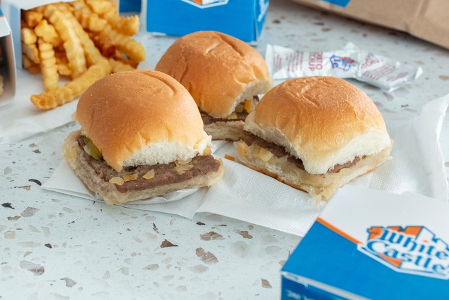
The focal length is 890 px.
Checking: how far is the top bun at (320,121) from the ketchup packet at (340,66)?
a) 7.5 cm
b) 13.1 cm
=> b
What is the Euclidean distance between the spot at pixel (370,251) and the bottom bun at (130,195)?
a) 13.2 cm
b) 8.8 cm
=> a
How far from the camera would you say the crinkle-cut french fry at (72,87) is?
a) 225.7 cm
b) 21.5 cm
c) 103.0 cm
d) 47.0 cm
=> d
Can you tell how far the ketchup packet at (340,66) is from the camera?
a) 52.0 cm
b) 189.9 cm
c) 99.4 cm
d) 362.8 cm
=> a
